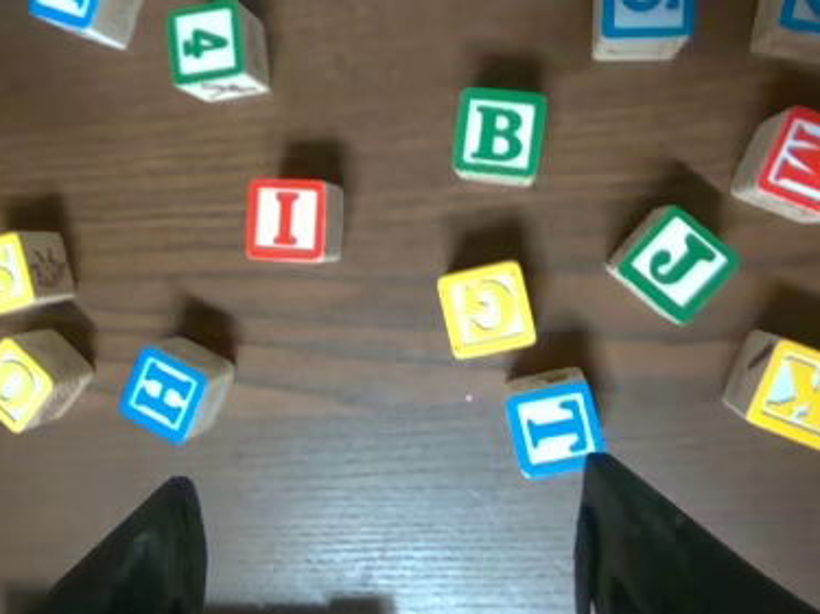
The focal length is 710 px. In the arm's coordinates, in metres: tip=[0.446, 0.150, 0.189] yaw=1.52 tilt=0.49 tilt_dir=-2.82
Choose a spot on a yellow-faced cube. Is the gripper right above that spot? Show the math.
Yellow-faced cube: at (488, 313)
Going straight down, the gripper lands at: (466, 368)
Gap right in the image: about 0.010 m
Gap up in the image: about 0.024 m
Image right, in the arm's axes = (cos(yaw), sin(yaw)) = (cos(1.52), sin(1.52)) = (0.051, 0.999)
Image up, in the arm's axes = (-sin(yaw), cos(yaw)) = (-0.999, 0.051)
Move = gap right * image right + gap up * image up = 0.010 * (0.051, 0.999) + 0.024 * (-0.999, 0.051) = (-0.023, 0.011) m
Goal = tip + move = (0.446, 0.150) + (-0.023, 0.011) = (0.423, 0.161) m
Length of the move = sqrt((-0.023)^2 + 0.011^2) = 0.025 m
Lined up (within 0.02 m)? 0.025 >= 0.02, so no
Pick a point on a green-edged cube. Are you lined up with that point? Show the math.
Green-edged cube: at (672, 261)
Going straight down, the gripper lands at: (466, 368)
Gap right in the image: about 0.072 m
Gap up in the image: about 0.042 m
Image right, in the arm's axes = (cos(yaw), sin(yaw)) = (cos(1.52), sin(1.52)) = (0.051, 0.999)
Image up, in the arm's axes = (-sin(yaw), cos(yaw)) = (-0.999, 0.051)
Move = gap right * image right + gap up * image up = 0.072 * (0.051, 0.999) + 0.042 * (-0.999, 0.051) = (-0.038, 0.074) m
Goal = tip + move = (0.446, 0.150) + (-0.038, 0.074) = (0.408, 0.224) m
Length of the move = sqrt((-0.038)^2 + 0.074^2) = 0.083 m
Lined up (within 0.02 m)? 0.083 >= 0.02, so no
